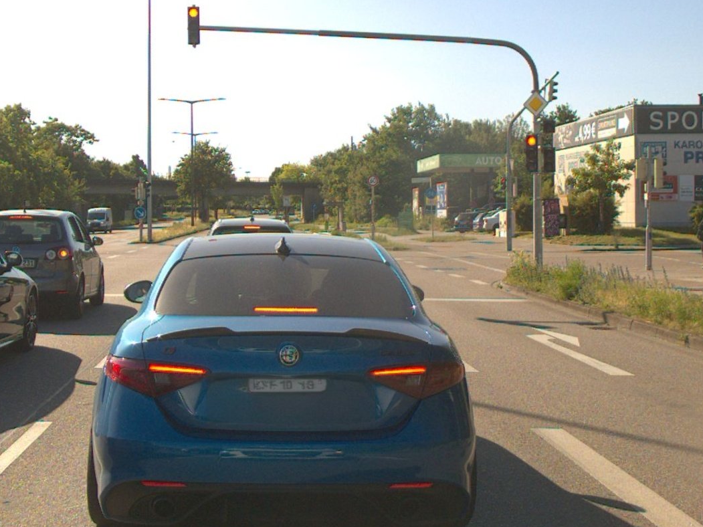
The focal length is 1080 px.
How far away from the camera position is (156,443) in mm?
4438

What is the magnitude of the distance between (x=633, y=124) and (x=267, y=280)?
54.2m

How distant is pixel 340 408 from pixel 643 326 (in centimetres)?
1207

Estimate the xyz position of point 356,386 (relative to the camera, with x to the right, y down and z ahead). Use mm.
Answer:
(19, 504, 4665)

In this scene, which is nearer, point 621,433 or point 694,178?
point 621,433

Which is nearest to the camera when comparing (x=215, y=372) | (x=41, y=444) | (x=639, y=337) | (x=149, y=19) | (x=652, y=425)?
(x=215, y=372)

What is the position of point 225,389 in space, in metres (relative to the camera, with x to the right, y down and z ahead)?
(-0.53, 0.51, 4.58)

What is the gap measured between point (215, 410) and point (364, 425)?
634 millimetres

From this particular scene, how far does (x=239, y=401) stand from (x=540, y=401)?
5493mm

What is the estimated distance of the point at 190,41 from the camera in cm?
2406

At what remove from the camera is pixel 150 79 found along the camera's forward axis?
60296 millimetres

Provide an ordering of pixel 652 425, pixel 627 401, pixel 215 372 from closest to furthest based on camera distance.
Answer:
pixel 215 372 < pixel 652 425 < pixel 627 401

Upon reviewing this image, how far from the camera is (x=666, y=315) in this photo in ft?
52.0

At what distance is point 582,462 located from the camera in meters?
7.11

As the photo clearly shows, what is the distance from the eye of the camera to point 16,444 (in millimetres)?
7158

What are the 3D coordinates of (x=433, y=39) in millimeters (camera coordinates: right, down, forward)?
(1867, -4916, 24801)

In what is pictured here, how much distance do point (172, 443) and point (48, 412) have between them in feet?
14.1

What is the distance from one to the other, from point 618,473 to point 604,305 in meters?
11.7

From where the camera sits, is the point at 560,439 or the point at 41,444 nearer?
the point at 41,444

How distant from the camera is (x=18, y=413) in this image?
8.22 meters

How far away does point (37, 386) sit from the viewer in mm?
9607

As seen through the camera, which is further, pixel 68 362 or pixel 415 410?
pixel 68 362

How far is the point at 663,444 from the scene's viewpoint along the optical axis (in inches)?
306
